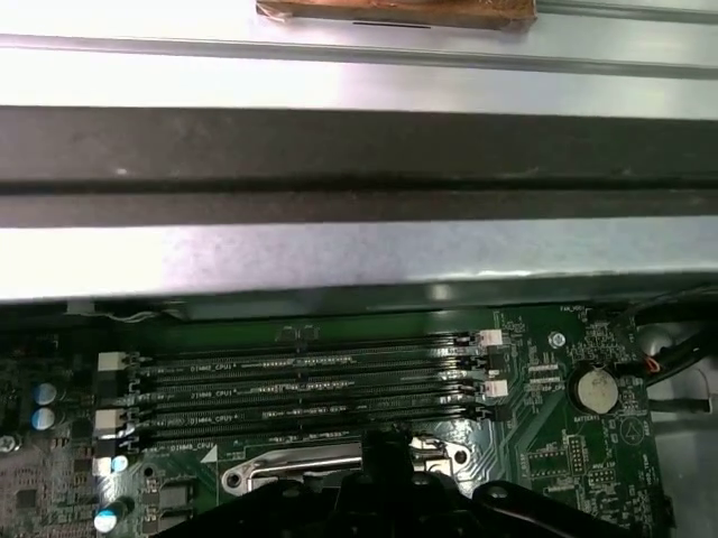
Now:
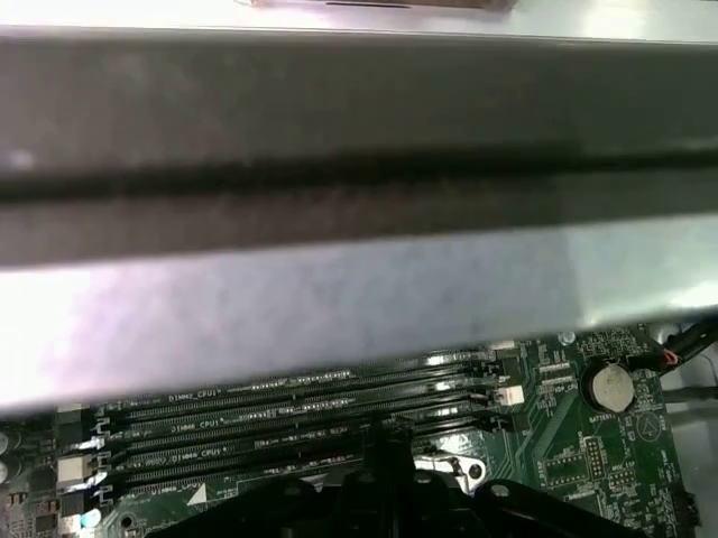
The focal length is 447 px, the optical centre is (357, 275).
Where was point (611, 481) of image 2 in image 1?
[591, 478]
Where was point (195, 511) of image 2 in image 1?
[207, 469]
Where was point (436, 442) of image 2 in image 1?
[426, 426]
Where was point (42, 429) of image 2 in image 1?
[83, 386]
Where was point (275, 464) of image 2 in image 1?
[279, 433]
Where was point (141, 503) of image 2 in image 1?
[162, 457]
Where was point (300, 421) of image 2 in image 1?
[303, 398]
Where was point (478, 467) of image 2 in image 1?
[463, 454]
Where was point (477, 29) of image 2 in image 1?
[494, 49]
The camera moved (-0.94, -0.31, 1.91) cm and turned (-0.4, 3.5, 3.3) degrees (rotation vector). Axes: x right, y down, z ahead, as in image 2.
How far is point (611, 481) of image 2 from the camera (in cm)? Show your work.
Same point in image 1: (591, 478)
Lens distortion: small
With the camera's turn undone = (591, 478) rotated by (0.4, -3.5, -3.3) degrees = (567, 456)
Shift in x = 567 - 611 = -44 px
Pixels from centre = 567 - 357 = 210 px
Depth = (focal length * move right - pixels from centre * move ahead) / shift = (447 * (-0.94) - 210 * 1.91) / (-44) = (-420.18 - 401.1) / (-44) = -821.28 / (-44) = 18.7 cm
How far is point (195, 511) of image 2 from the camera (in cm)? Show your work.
Same point in image 1: (207, 469)
Lens distortion: small
With the camera's turn undone = (207, 469) rotated by (0.4, -3.5, -3.3) degrees = (188, 479)
Shift in y = 479 - 511 = -32 px
Pixels from centre = 479 - 275 = 204 px
Depth = (focal length * move down - pixels from centre * move ahead) / shift = (447 * (-0.31) - 204 * 1.91) / (-32) = (-138.57 - 389.64) / (-32) = -528.21 / (-32) = 16.5 cm
